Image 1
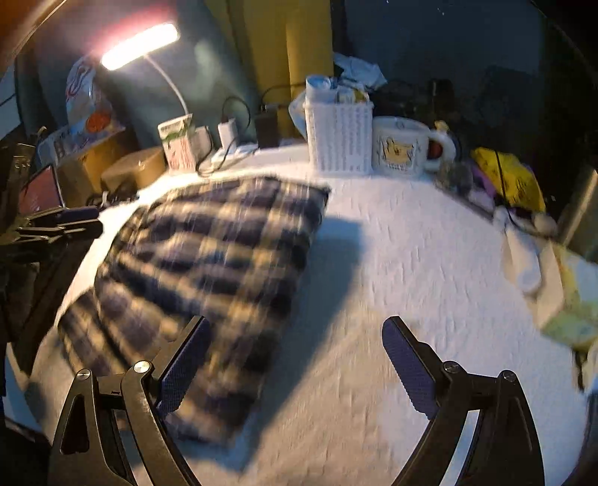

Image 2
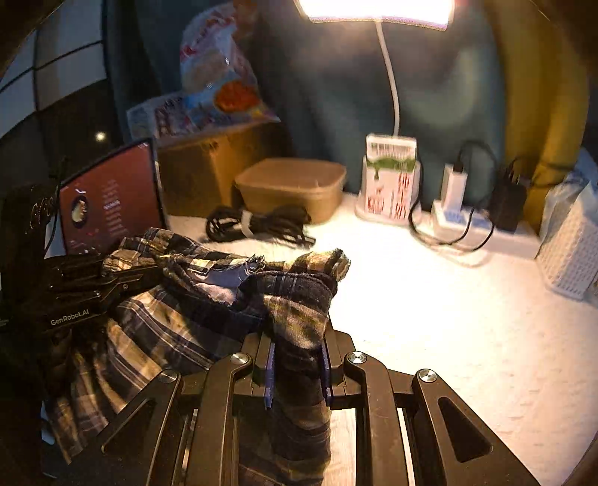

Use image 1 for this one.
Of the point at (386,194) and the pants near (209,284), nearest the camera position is the pants near (209,284).
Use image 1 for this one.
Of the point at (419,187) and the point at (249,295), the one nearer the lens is the point at (249,295).
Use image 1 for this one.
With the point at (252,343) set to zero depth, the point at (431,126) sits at 15.0 centimeters.
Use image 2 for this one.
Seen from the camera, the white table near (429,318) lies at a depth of 18.5 centimeters.
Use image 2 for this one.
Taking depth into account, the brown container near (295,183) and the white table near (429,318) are 23.4 centimeters apart.
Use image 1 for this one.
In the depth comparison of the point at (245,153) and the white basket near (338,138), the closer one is the white basket near (338,138).
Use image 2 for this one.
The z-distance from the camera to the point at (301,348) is 8.9 centimeters.
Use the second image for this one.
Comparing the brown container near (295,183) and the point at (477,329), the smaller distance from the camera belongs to the point at (477,329).
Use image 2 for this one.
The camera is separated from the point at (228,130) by 29.8 centimeters.
